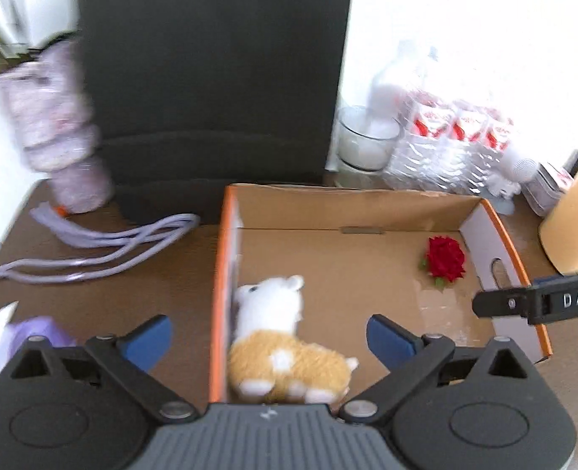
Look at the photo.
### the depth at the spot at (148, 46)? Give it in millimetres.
Looks like 227mm.

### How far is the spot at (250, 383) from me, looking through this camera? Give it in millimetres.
It's 217mm away.

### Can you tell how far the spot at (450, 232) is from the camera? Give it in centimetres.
I'd estimate 40.8cm.

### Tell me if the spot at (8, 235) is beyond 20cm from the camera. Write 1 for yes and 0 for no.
1

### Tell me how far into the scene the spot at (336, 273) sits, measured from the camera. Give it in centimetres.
Approximately 35.3cm.

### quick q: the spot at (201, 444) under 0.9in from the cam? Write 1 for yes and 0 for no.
0

